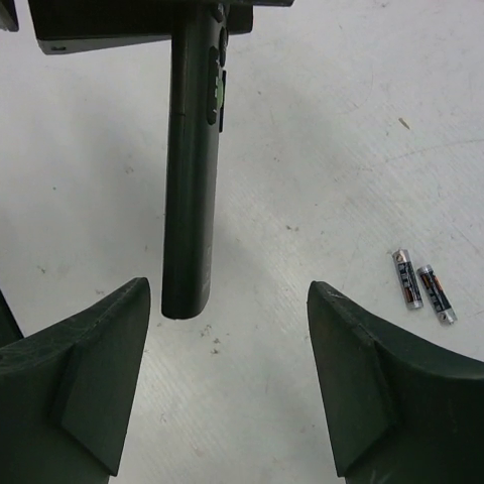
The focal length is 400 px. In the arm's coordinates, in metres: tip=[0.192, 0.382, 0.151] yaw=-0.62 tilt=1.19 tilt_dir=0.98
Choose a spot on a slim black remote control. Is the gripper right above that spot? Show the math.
Slim black remote control: at (200, 34)
Where the gripper would land: (227, 290)
Gap right in the image ≈ -0.002 m
Gap up in the image ≈ 0.061 m
Image right, in the arm's axes = (cos(yaw), sin(yaw)) = (cos(-0.62), sin(-0.62)) = (0.814, -0.581)
Image up, in the arm's axes = (-sin(yaw), cos(yaw)) = (0.581, 0.814)
Move = gap right × image right + gap up × image up = -0.002 × (0.814, -0.581) + 0.061 × (0.581, 0.814) = (0.034, 0.051) m
Goal = tip + move = (0.192, 0.382) + (0.034, 0.051) = (0.226, 0.433) m
Distance to move = √(0.034² + 0.051²) = 0.061 m
Lined up (within 0.02 m)? 0.061 ≥ 0.02, so no
